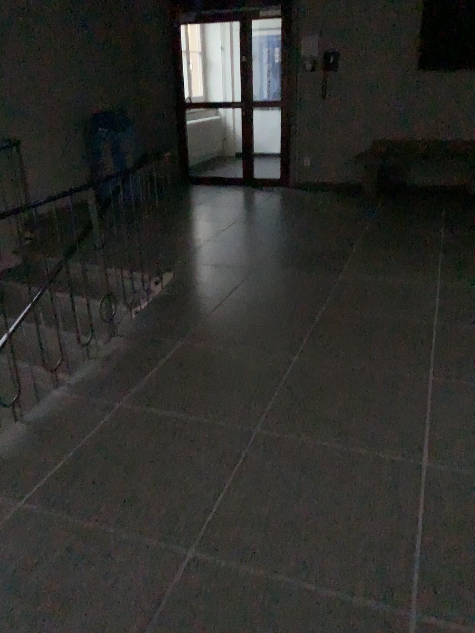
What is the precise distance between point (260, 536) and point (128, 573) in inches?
17.0

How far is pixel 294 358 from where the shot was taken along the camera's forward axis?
2854 millimetres

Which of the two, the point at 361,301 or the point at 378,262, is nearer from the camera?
the point at 361,301

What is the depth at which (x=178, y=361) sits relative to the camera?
2.86 meters

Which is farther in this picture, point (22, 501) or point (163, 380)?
point (163, 380)

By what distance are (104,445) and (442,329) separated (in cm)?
206

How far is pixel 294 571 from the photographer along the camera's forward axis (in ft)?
5.30

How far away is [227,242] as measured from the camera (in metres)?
4.88

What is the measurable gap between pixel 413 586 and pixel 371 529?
24 cm

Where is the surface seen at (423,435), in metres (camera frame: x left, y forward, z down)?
(-0.78, 2.21, 0.53)

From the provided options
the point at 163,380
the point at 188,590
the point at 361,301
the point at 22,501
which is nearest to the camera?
the point at 188,590

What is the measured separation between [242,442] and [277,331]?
1067mm

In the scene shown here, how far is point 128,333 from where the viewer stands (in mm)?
3201

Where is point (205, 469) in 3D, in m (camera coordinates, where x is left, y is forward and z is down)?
(0.12, 2.06, 0.63)

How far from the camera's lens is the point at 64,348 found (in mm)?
3631

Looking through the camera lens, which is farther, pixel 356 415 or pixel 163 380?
pixel 163 380

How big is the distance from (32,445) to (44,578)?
729mm

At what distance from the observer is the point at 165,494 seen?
194cm

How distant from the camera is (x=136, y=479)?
2.02m

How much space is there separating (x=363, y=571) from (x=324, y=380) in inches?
44.3

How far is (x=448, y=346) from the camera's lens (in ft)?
9.63

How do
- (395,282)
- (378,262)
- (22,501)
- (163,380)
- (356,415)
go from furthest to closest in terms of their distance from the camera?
1. (378,262)
2. (395,282)
3. (163,380)
4. (356,415)
5. (22,501)

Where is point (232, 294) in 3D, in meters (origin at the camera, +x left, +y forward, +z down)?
(0.03, 3.71, -0.11)
